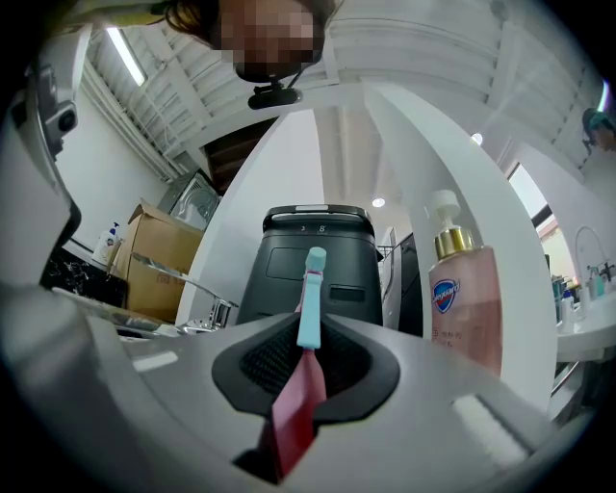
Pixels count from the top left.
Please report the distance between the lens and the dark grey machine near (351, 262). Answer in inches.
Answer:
Roughly 19.6 in
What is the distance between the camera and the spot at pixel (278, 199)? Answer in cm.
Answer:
Roughly 111.8 cm
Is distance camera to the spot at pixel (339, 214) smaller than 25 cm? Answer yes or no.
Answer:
No
